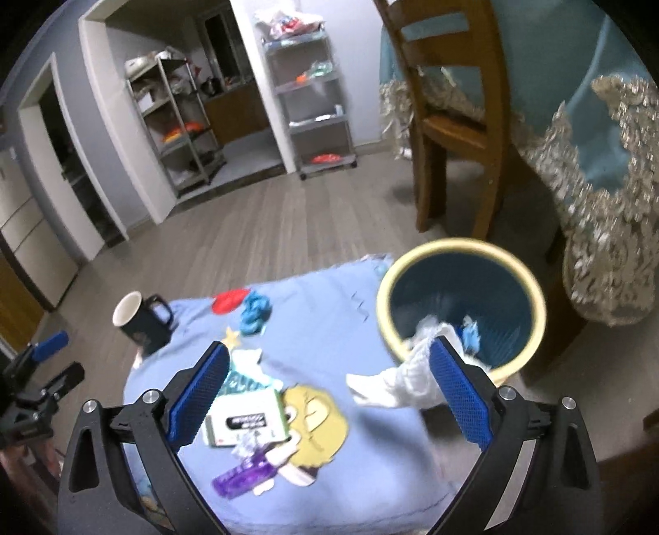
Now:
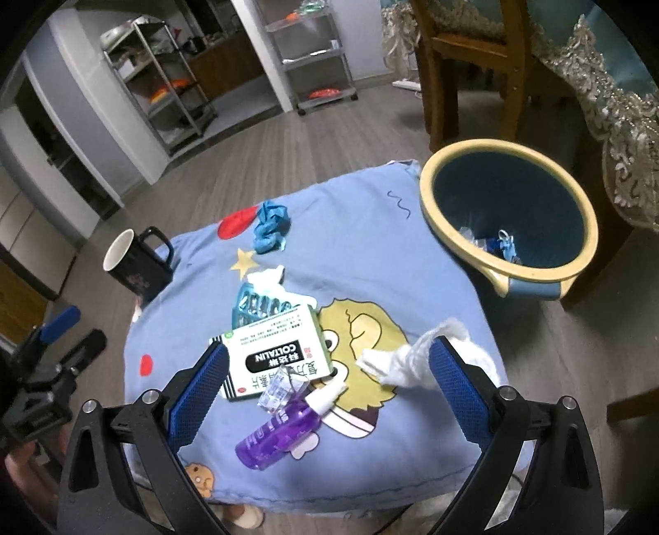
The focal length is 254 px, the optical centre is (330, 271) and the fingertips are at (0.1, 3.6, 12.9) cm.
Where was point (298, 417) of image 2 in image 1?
[260, 466]
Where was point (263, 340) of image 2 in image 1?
[239, 407]
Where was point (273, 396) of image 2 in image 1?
[243, 448]
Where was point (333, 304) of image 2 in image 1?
[296, 387]
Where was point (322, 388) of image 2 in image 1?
[279, 447]
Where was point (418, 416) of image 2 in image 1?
[349, 475]
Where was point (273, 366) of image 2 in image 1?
[245, 428]
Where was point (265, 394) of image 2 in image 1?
[237, 446]
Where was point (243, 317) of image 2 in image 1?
[226, 387]
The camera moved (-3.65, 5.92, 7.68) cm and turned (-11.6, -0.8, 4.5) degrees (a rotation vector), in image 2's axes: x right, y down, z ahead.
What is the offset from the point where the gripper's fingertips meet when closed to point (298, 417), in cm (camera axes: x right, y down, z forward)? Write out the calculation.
Match in image 1: (260, 466)
Lens distortion: too large to triangulate
Depth by eye ≈ 19.5 cm
Right of the camera ≈ -2.8 cm
Down from the camera ≈ 12.8 cm
From the fingertips = (right, down, depth) - fingertips = (-2.8, 12.8, 19.5) - (0.1, 3.6, 12.9) = (-2.9, 9.2, 6.6) cm
Would the fingertips close on that exact spot? no
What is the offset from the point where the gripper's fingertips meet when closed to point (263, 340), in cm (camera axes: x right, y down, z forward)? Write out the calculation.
Match in image 1: (239, 407)
Lens distortion: too large to triangulate
Depth by eye ≈ 23.7 cm
Right of the camera ≈ -6.6 cm
Down from the camera ≈ 6.8 cm
From the fingertips = (right, down, depth) - fingertips = (-6.6, 6.8, 23.7) - (0.1, 3.6, 12.9) = (-6.7, 3.2, 10.8) cm
Would the fingertips close on that exact spot? no
